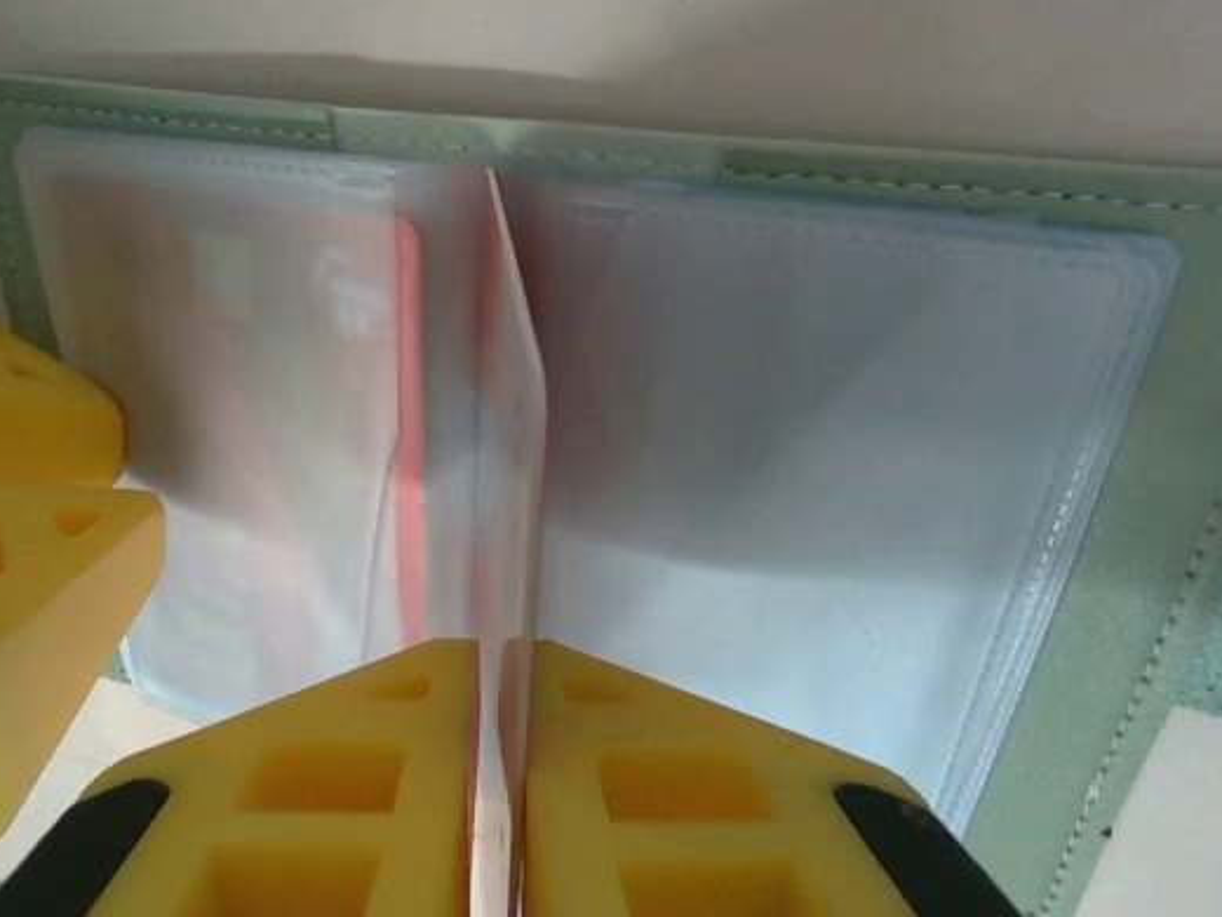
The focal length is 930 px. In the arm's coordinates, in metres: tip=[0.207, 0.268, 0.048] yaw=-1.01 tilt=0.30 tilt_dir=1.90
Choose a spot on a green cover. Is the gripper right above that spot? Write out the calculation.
Green cover: at (1155, 563)
Spot straight below the gripper: (572, 501)
Gap right in the image ≈ 0.069 m
Gap up in the image ≈ 0.004 m
Image right, in the arm's axes = (cos(yaw), sin(yaw)) = (cos(-1.01), sin(-1.01)) = (0.532, -0.847)
Image up, in the arm's axes = (-sin(yaw), cos(yaw)) = (0.847, 0.532)
Move = gap right × image right + gap up × image up = 0.069 × (0.532, -0.847) + 0.004 × (0.847, 0.532) = (0.040, -0.056) m
Goal = tip + move = (0.207, 0.268) + (0.040, -0.056) = (0.247, 0.212) m
Length of the move = √(0.040² + (-0.056)²) = 0.069 m
Lined up (within 0.02 m)? 0.069 ≥ 0.02, so no
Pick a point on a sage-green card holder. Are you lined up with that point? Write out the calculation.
Sage-green card holder: at (1138, 236)
Spot straight below the gripper: (572, 501)
Gap right in the image ≈ 0.058 m
Gap up in the image ≈ 0.042 m
Image right, in the arm's axes = (cos(yaw), sin(yaw)) = (cos(-1.01), sin(-1.01)) = (0.532, -0.847)
Image up, in the arm's axes = (-sin(yaw), cos(yaw)) = (0.847, 0.532)
Move = gap right × image right + gap up × image up = 0.058 × (0.532, -0.847) + 0.042 × (0.847, 0.532) = (0.066, -0.027) m
Goal = tip + move = (0.207, 0.268) + (0.066, -0.027) = (0.273, 0.241) m
Length of the move = √(0.066² + (-0.027)²) = 0.071 m
Lined up (within 0.02 m)? 0.071 ≥ 0.02, so no
